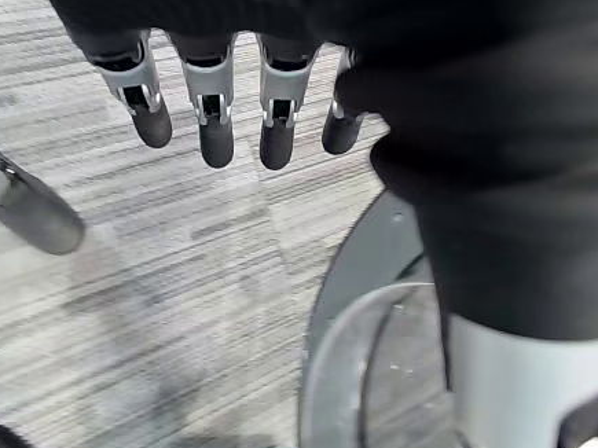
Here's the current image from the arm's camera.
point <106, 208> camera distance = 50.5 cm
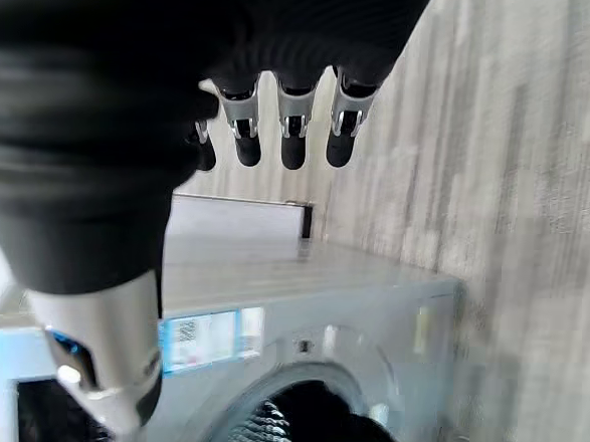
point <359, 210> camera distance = 90.4 cm
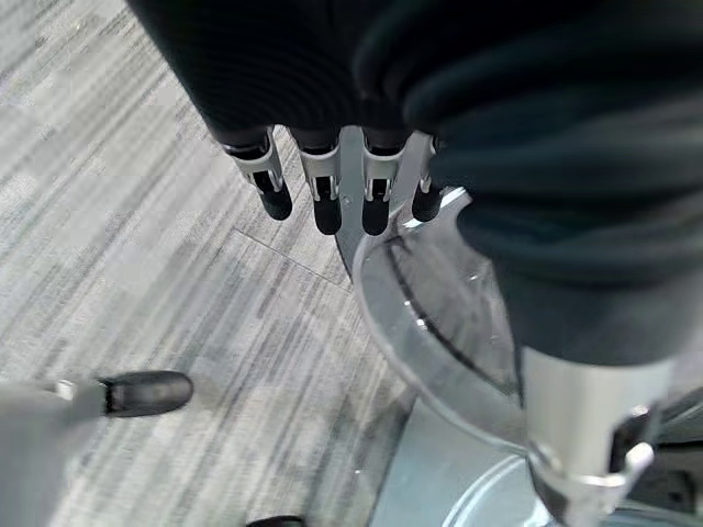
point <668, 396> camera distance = 20.9 cm
